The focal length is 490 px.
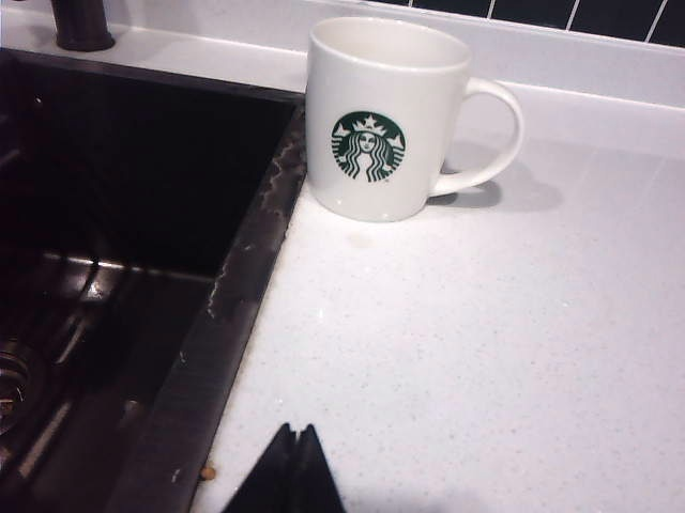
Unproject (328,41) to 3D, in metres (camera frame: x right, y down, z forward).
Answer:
(-0.012, -0.120, 0.273)

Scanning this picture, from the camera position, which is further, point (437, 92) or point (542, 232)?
point (542, 232)

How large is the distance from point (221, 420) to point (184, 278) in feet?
1.148

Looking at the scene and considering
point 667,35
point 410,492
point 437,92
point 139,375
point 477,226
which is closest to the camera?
point 410,492

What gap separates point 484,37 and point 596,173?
0.632 ft

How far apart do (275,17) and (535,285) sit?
0.378m

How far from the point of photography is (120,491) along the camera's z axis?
15.6 cm

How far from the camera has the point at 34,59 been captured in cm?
39.9

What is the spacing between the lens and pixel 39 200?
46.4cm

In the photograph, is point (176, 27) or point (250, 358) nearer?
point (250, 358)

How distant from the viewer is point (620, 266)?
0.279 metres

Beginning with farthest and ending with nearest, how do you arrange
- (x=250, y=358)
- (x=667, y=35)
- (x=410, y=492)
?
1. (x=667, y=35)
2. (x=250, y=358)
3. (x=410, y=492)

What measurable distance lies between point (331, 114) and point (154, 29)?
34.8 cm

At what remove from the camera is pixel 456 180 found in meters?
0.291

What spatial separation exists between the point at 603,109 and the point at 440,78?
323 millimetres

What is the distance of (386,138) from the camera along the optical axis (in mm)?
250

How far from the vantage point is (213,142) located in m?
0.420

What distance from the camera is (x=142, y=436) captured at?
17.1 cm

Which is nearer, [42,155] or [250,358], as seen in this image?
[250,358]

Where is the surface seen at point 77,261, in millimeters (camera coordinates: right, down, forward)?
(-279, 6, 503)

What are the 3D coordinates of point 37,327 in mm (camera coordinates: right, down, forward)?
(-282, 66, 445)

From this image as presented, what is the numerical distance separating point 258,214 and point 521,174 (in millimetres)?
196

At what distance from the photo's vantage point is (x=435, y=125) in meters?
0.249
